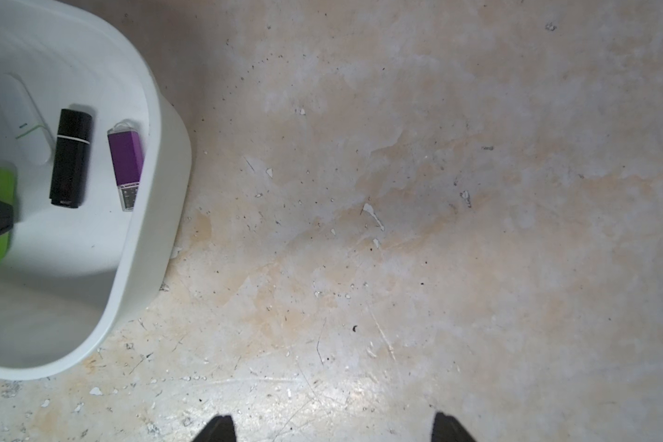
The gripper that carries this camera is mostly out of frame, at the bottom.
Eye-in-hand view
Query: Forward gap along the approach axis between gripper tips and the white storage box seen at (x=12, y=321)?
[1] 6.3 inches [2] 3.1 inches [3] 1.6 inches
Result: 2
Query: Is the white storage box found on the right side of the jaws from the camera's view?
[1] Yes [2] No
Result: 2
